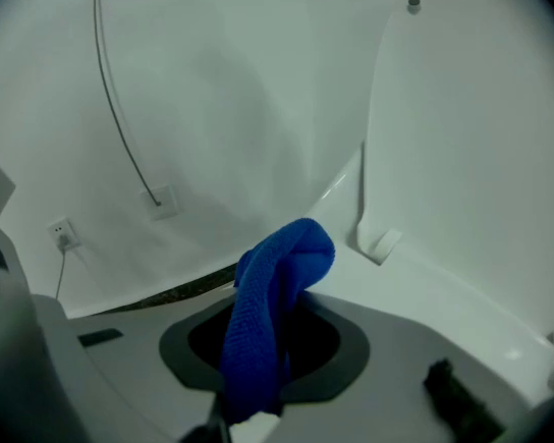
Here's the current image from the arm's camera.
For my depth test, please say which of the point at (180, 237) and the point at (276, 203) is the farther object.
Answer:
the point at (276, 203)
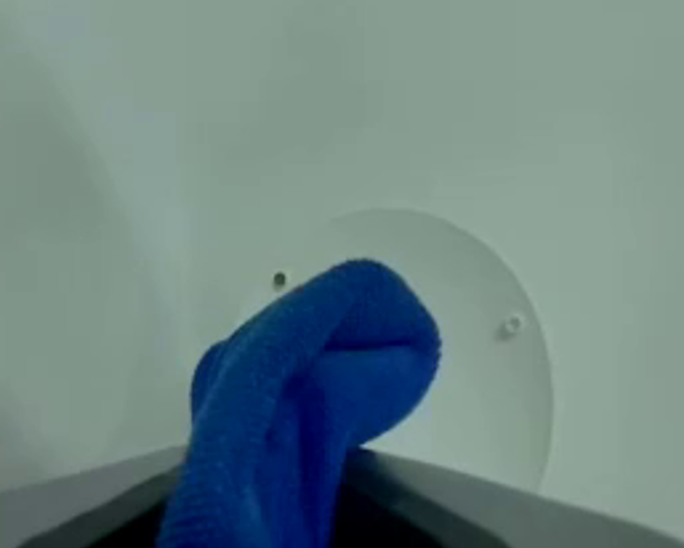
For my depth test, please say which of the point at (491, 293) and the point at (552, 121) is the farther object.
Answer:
the point at (552, 121)
